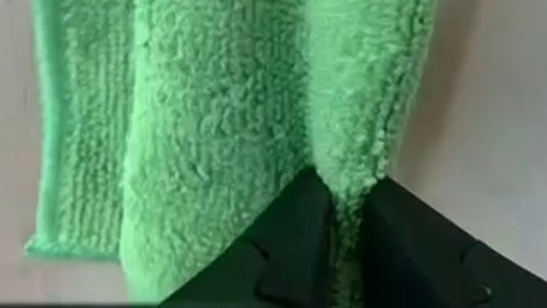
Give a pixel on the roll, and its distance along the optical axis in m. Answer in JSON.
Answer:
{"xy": [340, 166], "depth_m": 0.097}

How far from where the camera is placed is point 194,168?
0.337ft

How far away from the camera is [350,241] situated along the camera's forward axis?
0.098m

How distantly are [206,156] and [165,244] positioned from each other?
20 millimetres

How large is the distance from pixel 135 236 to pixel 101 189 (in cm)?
1.7

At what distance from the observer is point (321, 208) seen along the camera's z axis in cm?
8.6

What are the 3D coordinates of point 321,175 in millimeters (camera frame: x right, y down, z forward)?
(8, 4, 99)

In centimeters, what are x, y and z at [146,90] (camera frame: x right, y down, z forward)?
(-2.3, -1.1, 10.1)

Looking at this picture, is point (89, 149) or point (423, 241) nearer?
point (423, 241)

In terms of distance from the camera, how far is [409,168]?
0.392 ft

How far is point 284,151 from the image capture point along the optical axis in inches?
4.11

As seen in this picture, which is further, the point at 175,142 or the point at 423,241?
the point at 175,142

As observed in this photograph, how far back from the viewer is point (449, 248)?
0.073 meters

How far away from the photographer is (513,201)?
0.122 metres

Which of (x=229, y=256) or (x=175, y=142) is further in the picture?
(x=175, y=142)

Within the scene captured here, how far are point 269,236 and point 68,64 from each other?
6.1cm

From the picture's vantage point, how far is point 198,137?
10.1cm

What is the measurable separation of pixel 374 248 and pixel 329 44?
34 millimetres
